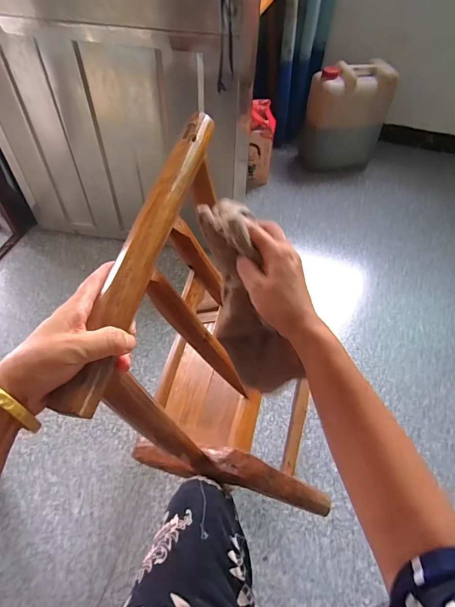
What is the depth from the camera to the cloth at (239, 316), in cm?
38.7
